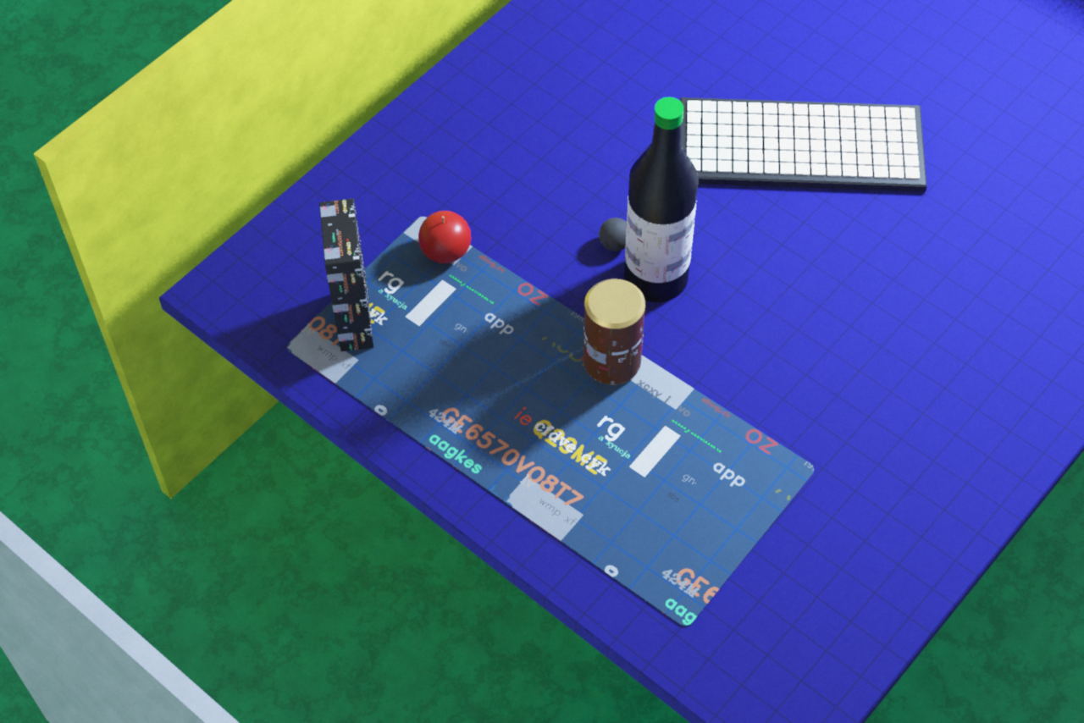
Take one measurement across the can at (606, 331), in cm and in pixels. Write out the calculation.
Physical span ≈ 6.4 cm
Opposite edges: (584, 331), (643, 332)
Apparent span = sqrt((643 - 584)^2 + (332 - 331)^2) = 59 px
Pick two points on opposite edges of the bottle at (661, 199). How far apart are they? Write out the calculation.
Physical span ≈ 7.3 cm
Opposite edges: (628, 197), (695, 202)
Apparent span = sqrt((695 - 628)^2 + (202 - 197)^2) = 67 px
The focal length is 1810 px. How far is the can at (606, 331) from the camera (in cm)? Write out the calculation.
Distance from the camera = focal length * physical span / apparent span = 1810 * 6.4 / 59 = 196.3 cm
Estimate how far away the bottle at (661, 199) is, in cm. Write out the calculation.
Distance from the camera = focal length * physical span / apparent span = 1810 * 7.3 / 67 = 197.2 cm
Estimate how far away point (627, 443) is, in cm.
201.7
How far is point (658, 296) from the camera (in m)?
2.114
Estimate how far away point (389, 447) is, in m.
2.019
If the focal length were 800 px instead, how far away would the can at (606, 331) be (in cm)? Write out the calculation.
Distance from the camera = focal length * physical span / apparent span = 800 * 6.4 / 59 = 86.8 cm
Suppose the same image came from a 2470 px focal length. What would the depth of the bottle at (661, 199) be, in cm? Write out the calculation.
Distance from the camera = focal length * physical span / apparent span = 2470 * 7.3 / 67 = 269.1 cm
